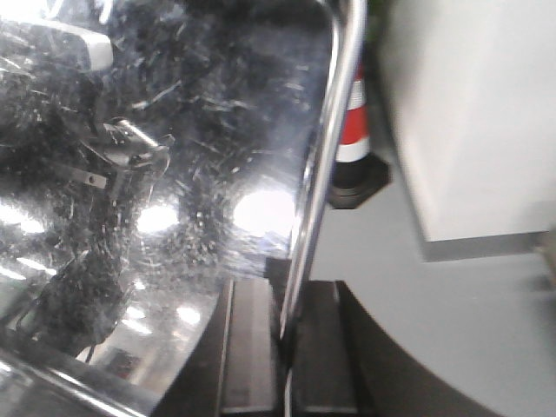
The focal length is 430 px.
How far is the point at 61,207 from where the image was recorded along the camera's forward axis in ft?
0.723

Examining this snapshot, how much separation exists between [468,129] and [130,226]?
83.7 cm

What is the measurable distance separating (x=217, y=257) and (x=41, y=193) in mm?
111

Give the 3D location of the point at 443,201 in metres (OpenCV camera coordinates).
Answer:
(0.376, 0.015, 0.980)

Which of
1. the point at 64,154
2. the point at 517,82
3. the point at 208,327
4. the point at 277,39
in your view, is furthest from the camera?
the point at 517,82

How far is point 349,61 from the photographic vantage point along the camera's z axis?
13.4 cm

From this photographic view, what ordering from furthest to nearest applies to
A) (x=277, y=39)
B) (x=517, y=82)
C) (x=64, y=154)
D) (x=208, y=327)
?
(x=517, y=82) → (x=64, y=154) → (x=277, y=39) → (x=208, y=327)

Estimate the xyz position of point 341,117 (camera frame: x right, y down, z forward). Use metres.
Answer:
(0.019, -0.022, 0.125)

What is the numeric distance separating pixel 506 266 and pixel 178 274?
1038mm

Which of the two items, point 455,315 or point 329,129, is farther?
point 455,315

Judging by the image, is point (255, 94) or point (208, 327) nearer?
point (208, 327)

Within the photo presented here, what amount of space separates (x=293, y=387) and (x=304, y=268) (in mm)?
39

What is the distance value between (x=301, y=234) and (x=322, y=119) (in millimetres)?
38

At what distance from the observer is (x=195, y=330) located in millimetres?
182

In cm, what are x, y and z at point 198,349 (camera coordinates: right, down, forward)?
(-1.6, 3.2, 8.8)

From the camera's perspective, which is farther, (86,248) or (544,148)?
(544,148)

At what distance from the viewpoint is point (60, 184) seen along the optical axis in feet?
0.732

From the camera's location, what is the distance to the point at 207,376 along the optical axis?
7.9 cm

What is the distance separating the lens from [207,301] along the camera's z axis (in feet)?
0.585

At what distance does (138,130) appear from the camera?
0.207m

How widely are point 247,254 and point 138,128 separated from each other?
85mm

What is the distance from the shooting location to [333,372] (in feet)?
0.266

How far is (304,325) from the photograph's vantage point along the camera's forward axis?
97 mm
